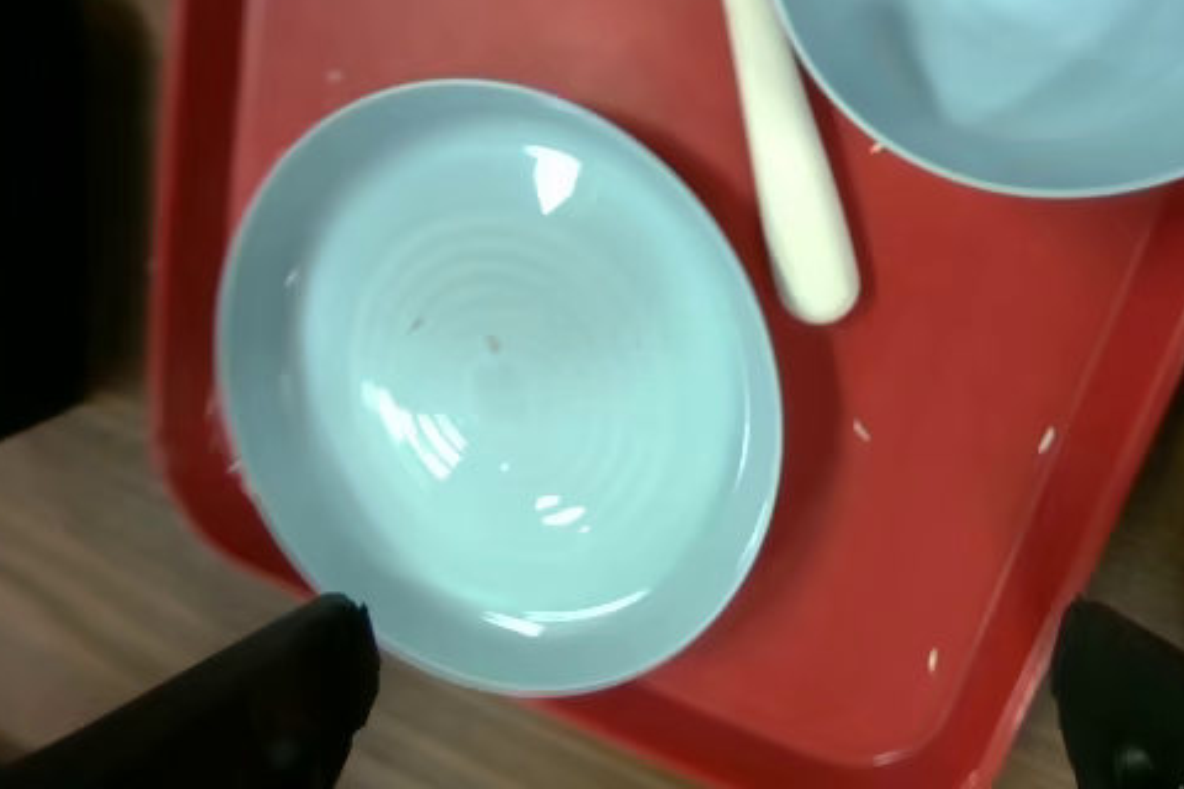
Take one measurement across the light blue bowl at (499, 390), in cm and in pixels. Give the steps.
Physical size ≈ 18.4 cm
Opposite edges: (263, 190), (739, 581)
Apparent size = sqrt((739 - 263)^2 + (581 - 190)^2) = 616 px
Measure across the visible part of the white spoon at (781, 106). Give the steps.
Physical size ≈ 1.6 cm
Opposite edges: (743, 116), (806, 101)
Apparent size = sqrt((806 - 743)^2 + (116 - 101)^2) = 65 px
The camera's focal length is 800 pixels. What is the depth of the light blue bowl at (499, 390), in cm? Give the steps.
Distance from the camera = focal length * physical size / apparent size = 800 * 18.4 / 616 = 23.9 cm
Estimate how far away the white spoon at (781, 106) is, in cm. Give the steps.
Distance from the camera = focal length * physical size / apparent size = 800 * 1.6 / 65 = 19.7 cm
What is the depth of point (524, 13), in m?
0.23
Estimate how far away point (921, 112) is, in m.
0.19
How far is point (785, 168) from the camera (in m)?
0.20
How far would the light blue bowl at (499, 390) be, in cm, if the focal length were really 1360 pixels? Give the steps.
Distance from the camera = focal length * physical size / apparent size = 1360 * 18.4 / 616 = 40.6 cm
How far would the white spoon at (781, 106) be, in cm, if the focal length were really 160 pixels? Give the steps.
Distance from the camera = focal length * physical size / apparent size = 160 * 1.6 / 65 = 3.9 cm
